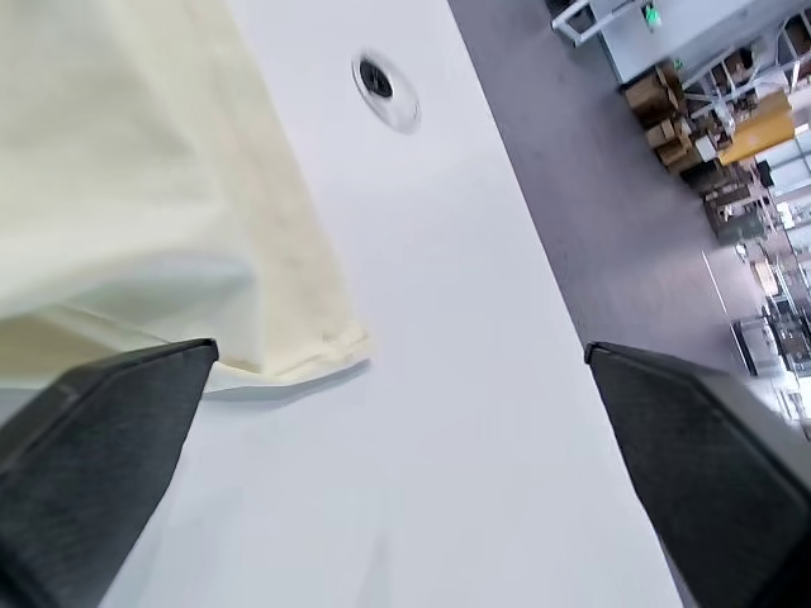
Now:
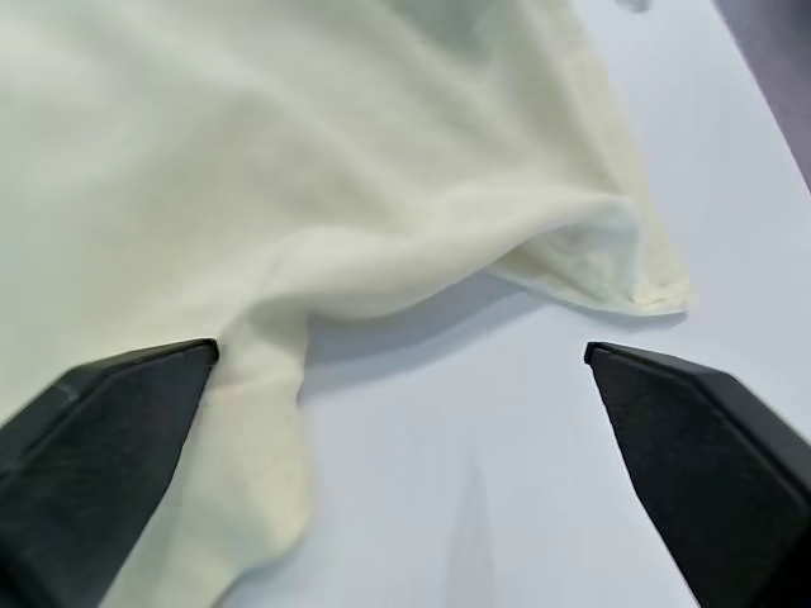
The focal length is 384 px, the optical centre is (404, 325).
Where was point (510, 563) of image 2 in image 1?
out of view
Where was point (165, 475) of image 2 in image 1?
on the gripper
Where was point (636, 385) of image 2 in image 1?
on the gripper
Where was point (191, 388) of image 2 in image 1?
on the gripper
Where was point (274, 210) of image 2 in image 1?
out of view
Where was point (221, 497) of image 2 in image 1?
out of view
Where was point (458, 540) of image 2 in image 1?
out of view
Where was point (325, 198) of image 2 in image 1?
out of view
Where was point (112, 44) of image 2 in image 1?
out of view
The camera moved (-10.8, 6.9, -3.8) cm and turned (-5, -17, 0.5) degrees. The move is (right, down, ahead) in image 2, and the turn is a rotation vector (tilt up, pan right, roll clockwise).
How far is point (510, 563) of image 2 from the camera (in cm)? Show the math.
Match in image 1: out of view, so can't triangulate
Estimated depth ~ 13.9 cm
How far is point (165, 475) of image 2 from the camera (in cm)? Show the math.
Match in image 1: it moves with the camera, so can't triangulate
Estimated depth ~ 8.0 cm
